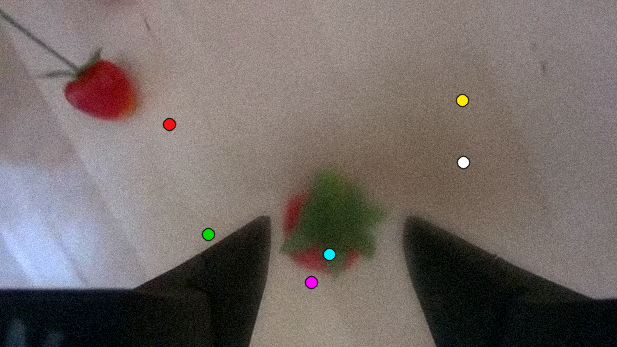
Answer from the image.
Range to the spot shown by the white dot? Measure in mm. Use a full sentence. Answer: The spot shown by the white dot is at a depth of 114 mm.
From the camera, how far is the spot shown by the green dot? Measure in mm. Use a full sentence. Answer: Relative to the camera, the spot shown by the green dot sits at a depth of 151 mm.
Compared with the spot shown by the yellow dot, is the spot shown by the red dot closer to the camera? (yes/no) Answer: No
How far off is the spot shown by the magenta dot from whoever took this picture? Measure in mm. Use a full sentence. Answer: From where the picture was taken, the spot shown by the magenta dot is about 143 mm away.
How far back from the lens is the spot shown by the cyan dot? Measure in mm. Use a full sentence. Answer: The depth of the spot shown by the cyan dot is 115 mm.
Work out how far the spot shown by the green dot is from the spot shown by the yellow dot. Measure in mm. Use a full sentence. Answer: Between the spot shown by the green dot and the spot shown by the yellow dot, the distance is 124 mm.
